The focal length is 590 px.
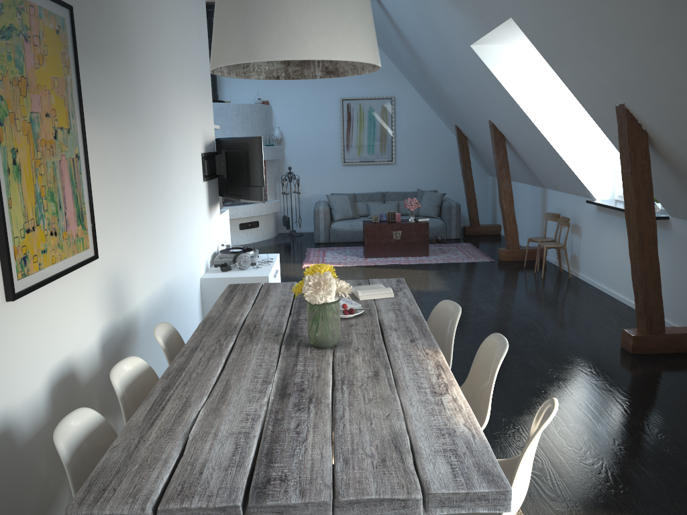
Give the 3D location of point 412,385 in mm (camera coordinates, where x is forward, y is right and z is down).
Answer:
(2168, 253, 466)

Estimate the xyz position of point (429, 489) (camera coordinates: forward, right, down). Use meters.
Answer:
(1.53, 0.22, 0.60)

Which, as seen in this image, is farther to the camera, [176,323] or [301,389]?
[176,323]

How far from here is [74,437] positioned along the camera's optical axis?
75.9 inches

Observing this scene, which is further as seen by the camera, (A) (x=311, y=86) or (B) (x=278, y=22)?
(A) (x=311, y=86)

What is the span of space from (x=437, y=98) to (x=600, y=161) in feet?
12.3

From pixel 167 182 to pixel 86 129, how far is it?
1.39 meters

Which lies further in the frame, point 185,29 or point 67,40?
point 185,29

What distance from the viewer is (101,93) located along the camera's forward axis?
3131 mm

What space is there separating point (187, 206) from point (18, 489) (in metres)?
2.97

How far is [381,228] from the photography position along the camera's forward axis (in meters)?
8.42

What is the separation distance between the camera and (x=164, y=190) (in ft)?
13.9

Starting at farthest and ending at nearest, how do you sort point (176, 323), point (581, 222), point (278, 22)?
point (581, 222) > point (176, 323) > point (278, 22)

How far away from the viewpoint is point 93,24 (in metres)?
3.05

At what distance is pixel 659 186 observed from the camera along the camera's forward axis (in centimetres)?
476

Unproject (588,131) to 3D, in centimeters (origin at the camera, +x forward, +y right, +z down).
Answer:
(633, 261, -134)

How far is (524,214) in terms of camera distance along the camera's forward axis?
8.93 metres

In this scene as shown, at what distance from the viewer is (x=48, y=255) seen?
2.45m

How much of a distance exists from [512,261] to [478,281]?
49.2 inches

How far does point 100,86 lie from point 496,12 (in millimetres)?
3286

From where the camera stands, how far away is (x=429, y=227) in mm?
9830

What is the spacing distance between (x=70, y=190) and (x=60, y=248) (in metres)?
0.28

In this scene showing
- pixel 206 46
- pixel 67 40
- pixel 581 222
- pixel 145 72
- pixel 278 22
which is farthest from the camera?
pixel 581 222
